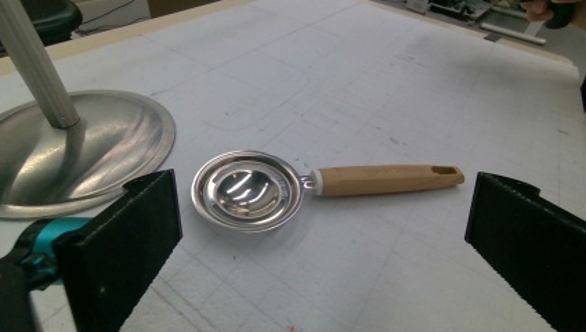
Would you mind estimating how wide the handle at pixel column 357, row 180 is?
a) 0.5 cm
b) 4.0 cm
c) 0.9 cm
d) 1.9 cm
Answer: d) 1.9 cm
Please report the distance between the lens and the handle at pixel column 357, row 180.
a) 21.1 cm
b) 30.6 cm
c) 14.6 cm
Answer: a) 21.1 cm
